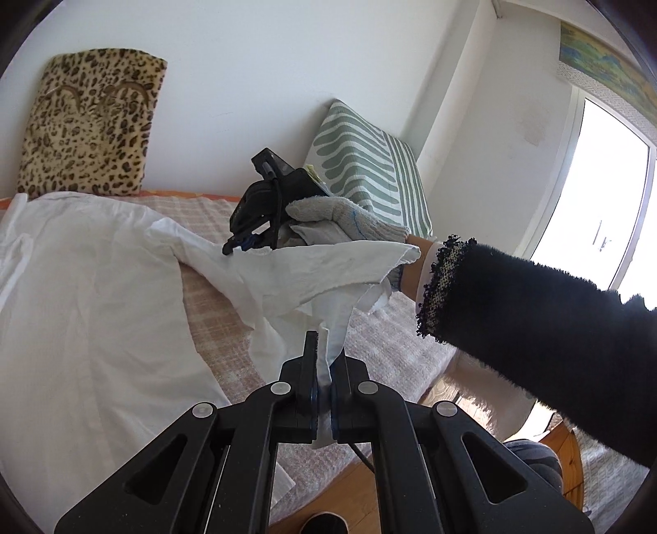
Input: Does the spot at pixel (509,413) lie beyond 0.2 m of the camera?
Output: yes
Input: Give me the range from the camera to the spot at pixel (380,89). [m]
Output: 0.793 m
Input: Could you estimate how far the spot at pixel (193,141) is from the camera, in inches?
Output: 20.6 in
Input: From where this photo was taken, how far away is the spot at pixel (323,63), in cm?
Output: 59.9 cm
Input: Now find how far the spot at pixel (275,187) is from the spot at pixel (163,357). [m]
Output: 0.207 m
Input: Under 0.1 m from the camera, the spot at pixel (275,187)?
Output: no
